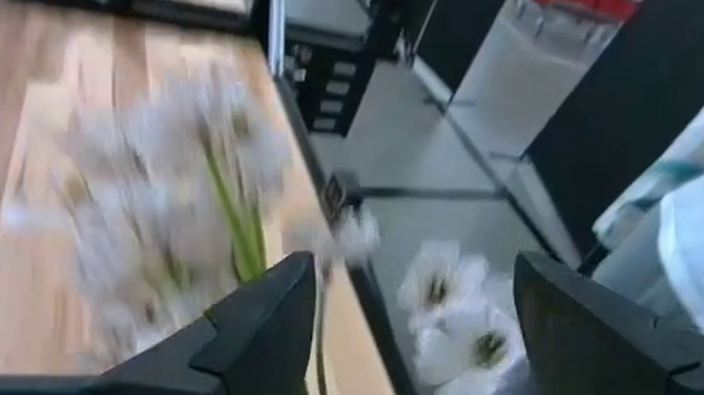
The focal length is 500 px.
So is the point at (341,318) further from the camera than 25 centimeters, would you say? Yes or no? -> yes
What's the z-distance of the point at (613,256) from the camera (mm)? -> about 1010 millimeters
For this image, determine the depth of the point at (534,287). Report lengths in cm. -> about 9.2 centimeters
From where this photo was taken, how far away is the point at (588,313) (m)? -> about 0.074 meters
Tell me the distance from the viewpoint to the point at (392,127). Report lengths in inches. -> about 102.9 inches
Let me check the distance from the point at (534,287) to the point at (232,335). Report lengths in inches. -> about 2.2 inches
